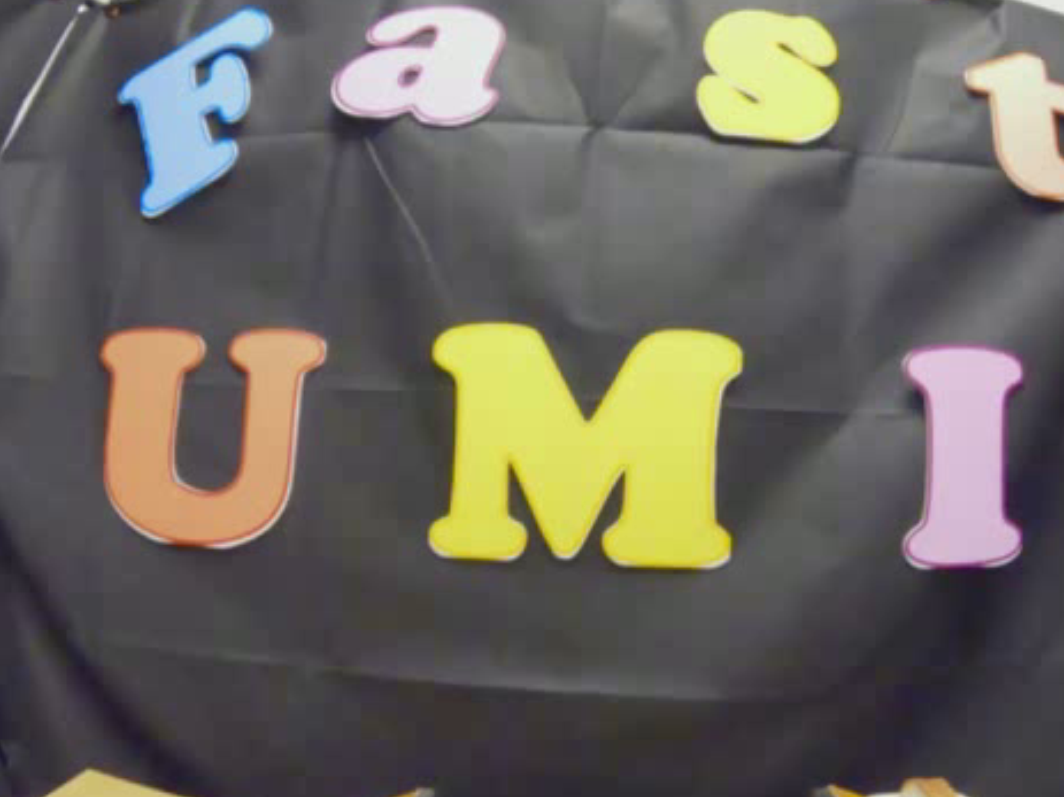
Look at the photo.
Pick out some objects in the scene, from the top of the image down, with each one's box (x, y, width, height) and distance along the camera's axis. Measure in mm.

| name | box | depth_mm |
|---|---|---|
| pink letter | [331, 7, 175, 119] | 822 |
| blue letter | [119, 7, 154, 211] | 808 |
| yellow letter | [696, 9, 143, 136] | 829 |
| yellow letter | [430, 322, 312, 248] | 842 |
| orange letter | [101, 328, 225, 221] | 815 |
| pink letter | [903, 347, 120, 223] | 830 |

